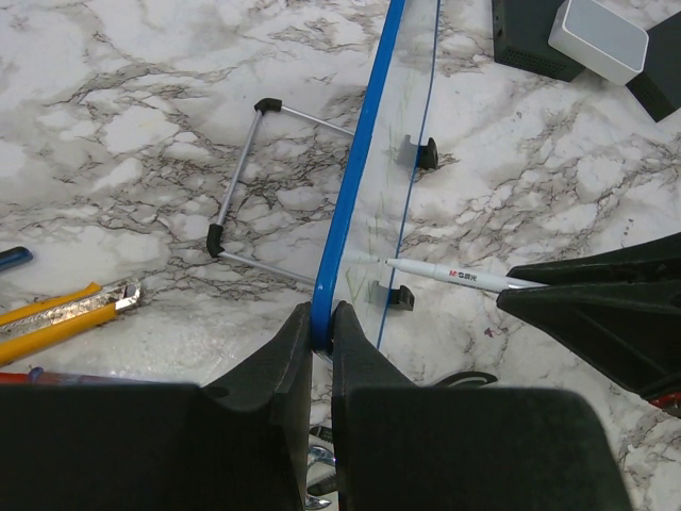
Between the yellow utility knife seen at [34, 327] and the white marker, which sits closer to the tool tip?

That's the white marker.

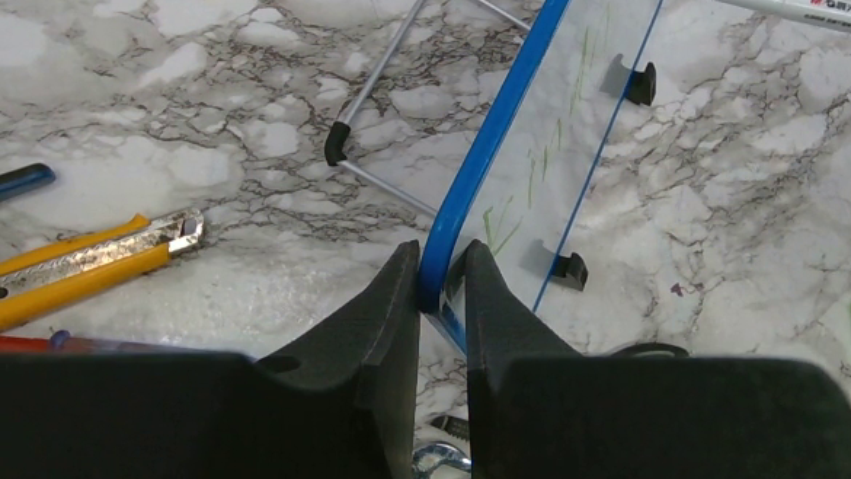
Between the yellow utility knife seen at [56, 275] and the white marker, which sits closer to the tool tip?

That's the white marker.

